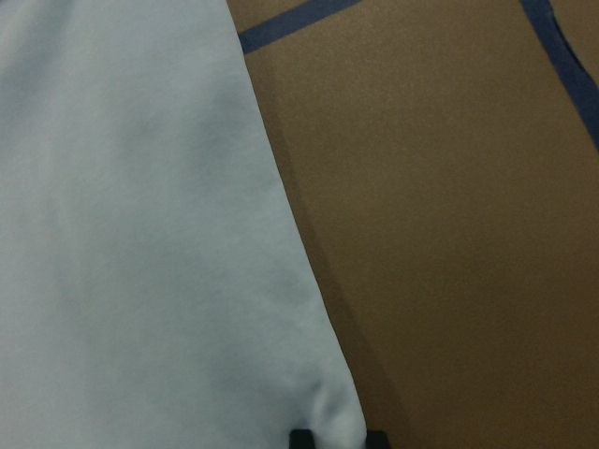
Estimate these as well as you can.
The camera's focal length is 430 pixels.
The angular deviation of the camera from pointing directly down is 13°.
